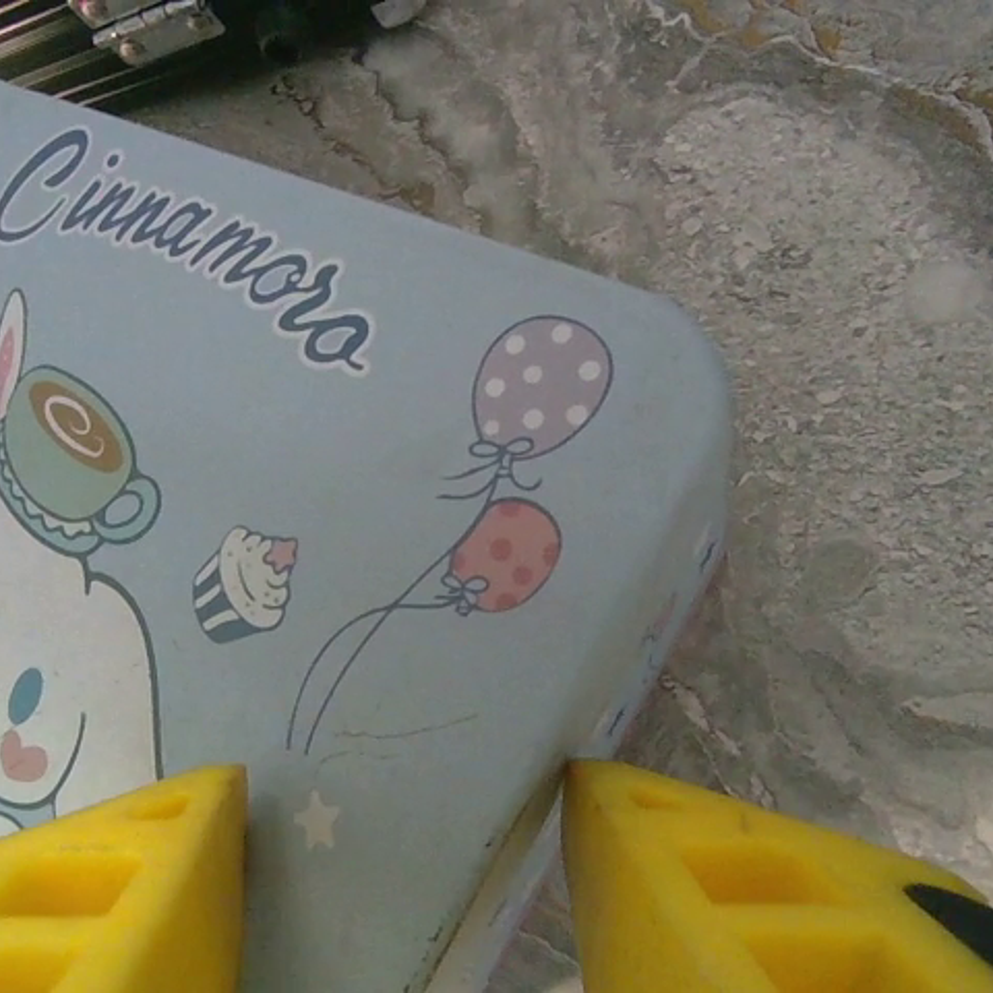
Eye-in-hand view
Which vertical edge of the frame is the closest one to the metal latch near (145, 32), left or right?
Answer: left
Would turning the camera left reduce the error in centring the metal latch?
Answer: yes
